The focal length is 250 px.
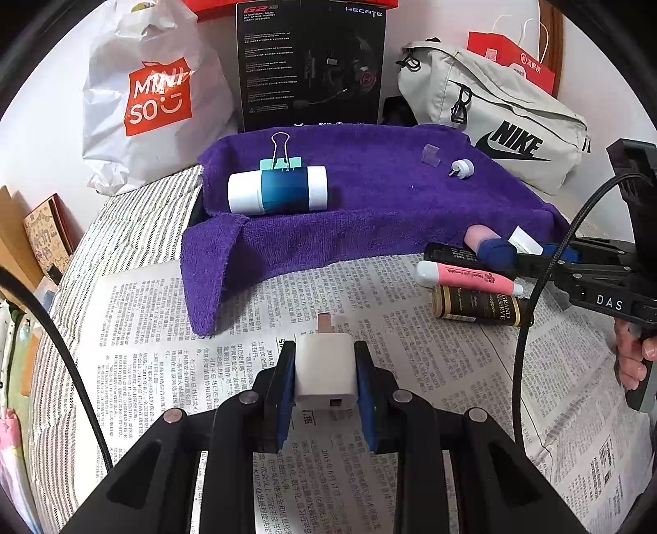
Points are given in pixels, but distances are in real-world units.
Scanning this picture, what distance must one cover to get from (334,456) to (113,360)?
0.14m

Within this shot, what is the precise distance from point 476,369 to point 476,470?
3.52 inches

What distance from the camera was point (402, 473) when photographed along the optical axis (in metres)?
0.05

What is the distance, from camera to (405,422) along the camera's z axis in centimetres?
6.4

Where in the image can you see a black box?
(310, 66)

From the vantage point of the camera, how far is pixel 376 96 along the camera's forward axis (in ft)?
1.00

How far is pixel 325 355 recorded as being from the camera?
0.324ft

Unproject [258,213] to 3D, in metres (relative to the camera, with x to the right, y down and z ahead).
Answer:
(-0.051, -0.056, 0.185)

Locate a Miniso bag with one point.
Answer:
[156,95]

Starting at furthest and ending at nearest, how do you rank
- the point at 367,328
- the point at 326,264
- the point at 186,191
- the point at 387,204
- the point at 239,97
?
the point at 239,97 > the point at 186,191 > the point at 387,204 > the point at 326,264 > the point at 367,328

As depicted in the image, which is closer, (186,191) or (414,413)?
(414,413)

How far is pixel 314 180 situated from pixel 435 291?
4.47 inches

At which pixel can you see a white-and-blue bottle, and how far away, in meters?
[277,190], 0.173 meters

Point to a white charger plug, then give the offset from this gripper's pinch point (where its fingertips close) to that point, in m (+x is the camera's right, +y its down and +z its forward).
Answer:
(325, 376), offset (0.001, 0.001, -0.037)

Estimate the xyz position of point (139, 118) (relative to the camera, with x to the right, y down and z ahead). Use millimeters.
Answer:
(-212, -192, 180)

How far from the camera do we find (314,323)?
0.14 m

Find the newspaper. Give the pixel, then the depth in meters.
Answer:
(164,329), 0.131 meters

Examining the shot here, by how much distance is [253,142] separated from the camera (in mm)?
259

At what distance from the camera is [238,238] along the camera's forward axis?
13.0 cm

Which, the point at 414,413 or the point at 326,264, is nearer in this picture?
the point at 414,413

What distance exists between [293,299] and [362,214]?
0.07 meters

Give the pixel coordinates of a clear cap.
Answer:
(431, 155)

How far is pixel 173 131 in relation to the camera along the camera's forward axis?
218mm
